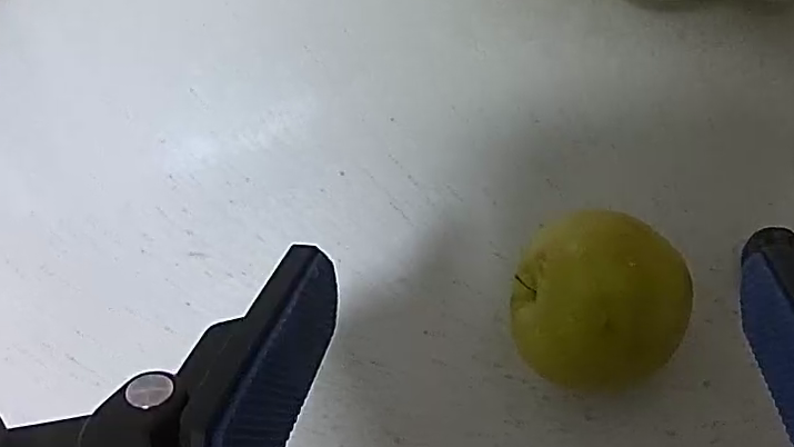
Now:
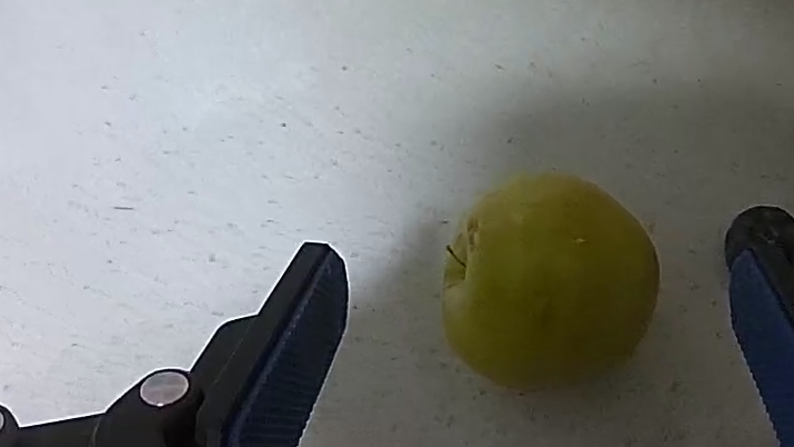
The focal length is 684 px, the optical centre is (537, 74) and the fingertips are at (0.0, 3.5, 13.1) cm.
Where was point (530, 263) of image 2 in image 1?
[590, 286]
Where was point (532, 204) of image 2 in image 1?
[584, 235]
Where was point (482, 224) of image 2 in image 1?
[548, 255]
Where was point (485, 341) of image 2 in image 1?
[554, 354]
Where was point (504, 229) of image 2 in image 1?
[565, 258]
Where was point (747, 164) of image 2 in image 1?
[753, 190]
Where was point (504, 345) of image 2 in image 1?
[570, 355]
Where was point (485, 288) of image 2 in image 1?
[554, 309]
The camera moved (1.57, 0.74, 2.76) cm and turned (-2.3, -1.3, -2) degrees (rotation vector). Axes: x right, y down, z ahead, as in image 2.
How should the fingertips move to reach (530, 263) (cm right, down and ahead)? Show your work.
Match in image 1: (590, 286)
Lens distortion: small
With the camera's turn undone = (590, 286) rotated by (2.3, 1.3, 2) degrees = (598, 259)
Disparity in x = 598 − 530 = 68 px
Pixels from centre = 598 − 537 = 61 px
Depth = (focal length × move right − pixels from centre × move ahead) ÷ disparity = (684 × 1.57 − 61 × 2.76) ÷ 68 = (1073.88 − 168.36) ÷ 68 = 905.52 ÷ 68 = 13.3 cm
Right of the camera = (x − centre x) × depth ÷ focal length = (530 − 537) × 13.3 ÷ 684 = -0.1 cm
Down from the camera = (y − centre y) × depth ÷ focal length = (263 − 74) × 13.3 ÷ 684 = 3.7 cm
From the fingertips = (right, down, depth) − fingertips = (-0.1, 3.7, 13.3) − (0.0, 3.5, 13.1) = (-0.1, 0.2, 0.2) cm
Between the fingers? yes
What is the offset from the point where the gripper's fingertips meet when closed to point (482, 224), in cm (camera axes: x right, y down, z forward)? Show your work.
Match in image 1: (548, 255)
Lens distortion: small
With the camera's turn undone = (548, 255) rotated by (2.3, 1.3, 2) degrees = (558, 227)
Disparity in x = 558 − 482 = 76 px
Pixels from centre = 558 − 537 = 21 px
Depth = (focal length × move right − pixels from centre × move ahead) ÷ disparity = (684 × 1.57 − 21 × 2.76) ÷ 76 = (1073.88 − 57.96) ÷ 76 = 1015.92 ÷ 76 = 13.4 cm
Right of the camera = (x − centre x) × depth ÷ focal length = (482 − 537) × 13.4 ÷ 684 = -1.1 cm
Down from the camera = (y − centre y) × depth ÷ focal length = (224 − 74) × 13.4 ÷ 684 = 2.9 cm
From the fingertips = (right, down, depth) − fingertips = (-1.1, 2.9, 13.4) − (0.0, 3.5, 13.1) = (-1.1, -0.6, 0.3) cm
Between the fingers? yes
